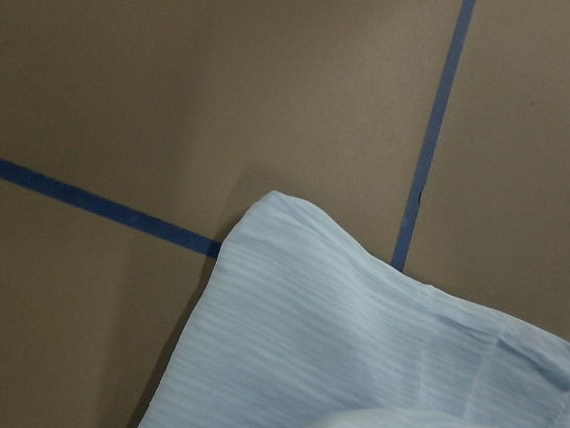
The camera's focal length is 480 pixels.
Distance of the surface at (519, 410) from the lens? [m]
~0.325 m.
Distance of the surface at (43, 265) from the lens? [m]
~0.252 m.
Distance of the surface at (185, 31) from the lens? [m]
~0.293 m.
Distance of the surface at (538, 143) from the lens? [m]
~0.363 m.
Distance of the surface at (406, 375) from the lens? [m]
~0.303 m.
